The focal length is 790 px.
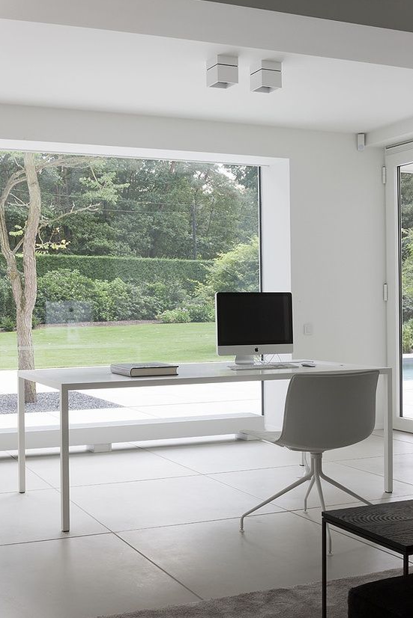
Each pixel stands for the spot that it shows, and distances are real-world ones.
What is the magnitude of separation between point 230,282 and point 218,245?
1.11 ft

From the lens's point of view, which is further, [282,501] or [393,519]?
[282,501]

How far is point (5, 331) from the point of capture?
6.07 metres

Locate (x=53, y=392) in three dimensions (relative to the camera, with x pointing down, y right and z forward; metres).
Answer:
(0.66, -1.20, 6.23)

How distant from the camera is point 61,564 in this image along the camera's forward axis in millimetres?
3424

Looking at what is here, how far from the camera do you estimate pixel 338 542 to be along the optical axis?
3.70 metres

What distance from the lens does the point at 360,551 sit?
11.7ft

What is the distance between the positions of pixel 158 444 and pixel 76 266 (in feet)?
5.19

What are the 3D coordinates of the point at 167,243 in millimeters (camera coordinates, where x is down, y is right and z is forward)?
(-548, -326, 6613)

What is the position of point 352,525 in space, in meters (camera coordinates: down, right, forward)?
(0.63, 0.43, 2.31)

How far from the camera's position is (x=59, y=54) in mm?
4557

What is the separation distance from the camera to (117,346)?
6418mm

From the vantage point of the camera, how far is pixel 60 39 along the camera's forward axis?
431cm

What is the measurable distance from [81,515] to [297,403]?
4.53ft

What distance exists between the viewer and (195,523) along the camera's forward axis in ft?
13.3

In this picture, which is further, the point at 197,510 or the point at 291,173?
the point at 291,173

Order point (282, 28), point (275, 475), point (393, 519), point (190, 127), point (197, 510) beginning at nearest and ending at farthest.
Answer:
point (393, 519) < point (282, 28) < point (197, 510) < point (275, 475) < point (190, 127)

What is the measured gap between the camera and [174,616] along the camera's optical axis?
2778 mm

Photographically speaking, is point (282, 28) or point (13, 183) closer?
point (282, 28)

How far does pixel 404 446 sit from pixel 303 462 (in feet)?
3.82

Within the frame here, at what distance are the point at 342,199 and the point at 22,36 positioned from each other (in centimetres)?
339

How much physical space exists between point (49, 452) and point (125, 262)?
5.36ft

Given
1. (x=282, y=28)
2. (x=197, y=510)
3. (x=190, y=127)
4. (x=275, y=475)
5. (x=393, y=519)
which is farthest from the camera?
(x=190, y=127)
